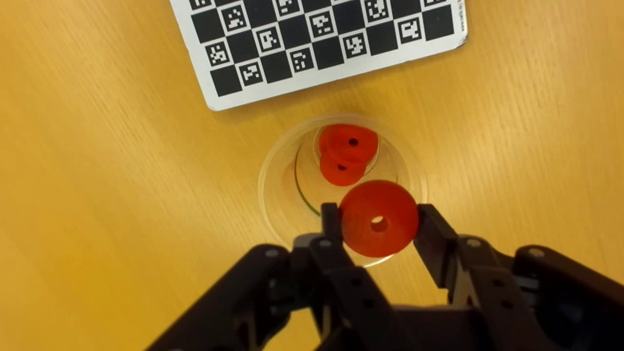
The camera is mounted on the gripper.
Prompt: Answer this for the image: the orange-red disc seen at (375, 197) closer to the camera than the surface at (448, 183)? Return a boolean.
Response: true

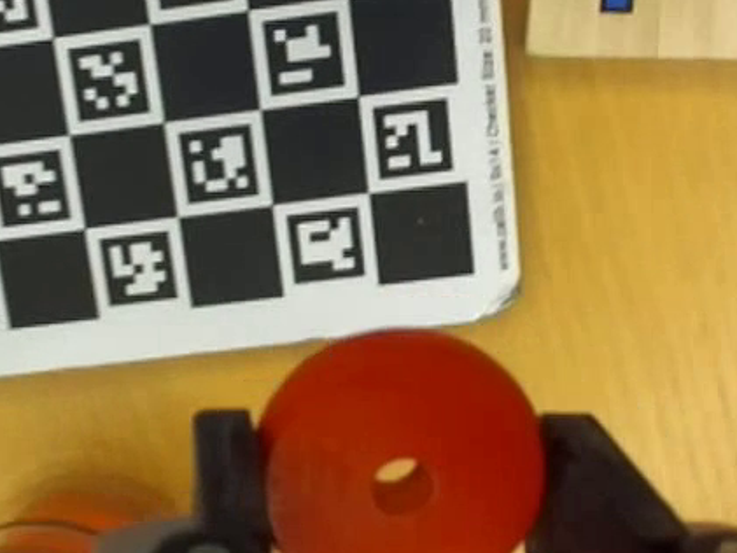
Prompt: Answer this for the image: the red-orange disc seen at (403, 419) closer to the camera than the surface at (601, 296)? Return a boolean.
Response: true

